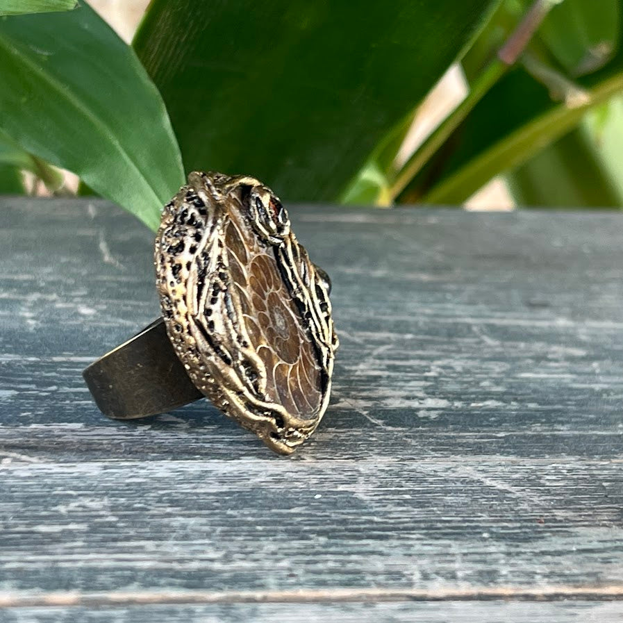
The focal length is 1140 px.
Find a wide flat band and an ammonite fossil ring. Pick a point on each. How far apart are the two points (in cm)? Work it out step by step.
Wide flat band: pixel (140, 376), depth ≈ 16.2 cm
Ammonite fossil ring: pixel (228, 318), depth ≈ 15.6 cm
Gap in the image plane ≈ 1.6 cm
Depth gap = 16.2 − 15.6 = 0.6 cm
Distance = √(gap in the image plane² + depth gap²) = √(1.6² + 0.6²) = 1.7 cm
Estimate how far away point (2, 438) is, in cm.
16.1
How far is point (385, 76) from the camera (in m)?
0.209
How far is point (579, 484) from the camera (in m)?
0.163
